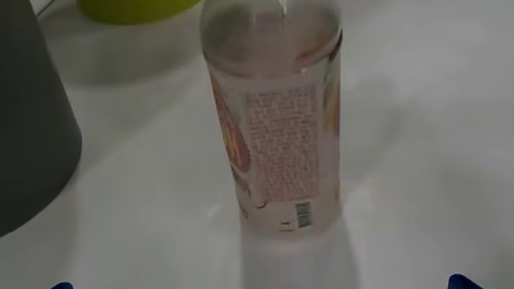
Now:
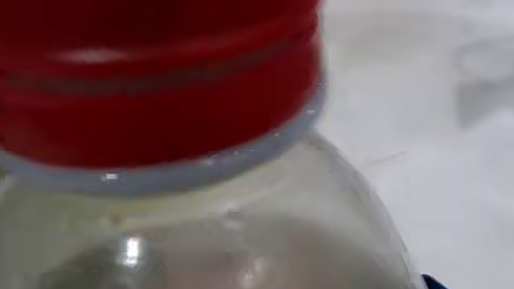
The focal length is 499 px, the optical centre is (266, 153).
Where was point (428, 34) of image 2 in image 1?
out of view
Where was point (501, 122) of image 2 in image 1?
out of view
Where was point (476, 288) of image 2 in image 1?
[428, 73]
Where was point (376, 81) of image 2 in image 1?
out of view
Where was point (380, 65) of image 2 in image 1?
out of view
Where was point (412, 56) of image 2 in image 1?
out of view
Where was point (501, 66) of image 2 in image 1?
out of view
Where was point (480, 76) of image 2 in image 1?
out of view
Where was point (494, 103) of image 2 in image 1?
out of view
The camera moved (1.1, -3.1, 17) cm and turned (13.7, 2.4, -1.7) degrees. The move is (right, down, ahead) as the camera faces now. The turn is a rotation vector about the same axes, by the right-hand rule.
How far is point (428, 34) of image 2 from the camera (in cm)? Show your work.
Same point in image 1: out of view, so can't triangulate
Estimated depth ≈ 52.1 cm
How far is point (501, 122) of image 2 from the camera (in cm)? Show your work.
Same point in image 1: out of view, so can't triangulate
Estimated depth ≈ 37.8 cm
